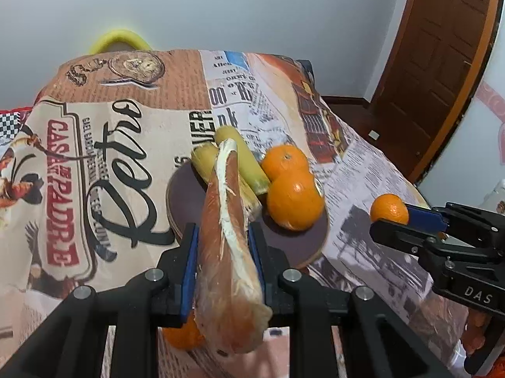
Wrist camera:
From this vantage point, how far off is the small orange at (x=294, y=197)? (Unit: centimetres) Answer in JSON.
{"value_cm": 23.6}

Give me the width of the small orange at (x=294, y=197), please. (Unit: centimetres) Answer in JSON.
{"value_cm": 6.1}

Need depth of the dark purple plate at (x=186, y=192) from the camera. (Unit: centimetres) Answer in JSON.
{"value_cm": 27.5}

